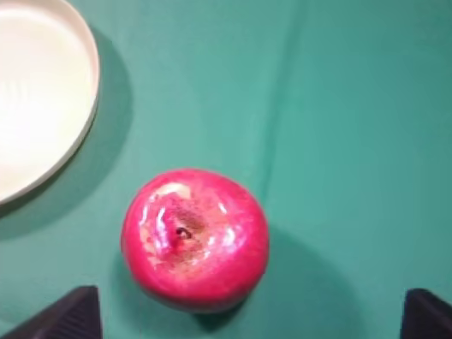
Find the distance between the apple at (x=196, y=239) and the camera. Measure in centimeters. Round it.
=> 21 cm
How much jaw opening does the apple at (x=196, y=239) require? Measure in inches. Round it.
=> 3 in
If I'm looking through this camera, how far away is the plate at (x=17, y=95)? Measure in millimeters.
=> 311 mm
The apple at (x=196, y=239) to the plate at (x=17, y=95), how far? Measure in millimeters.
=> 202 mm
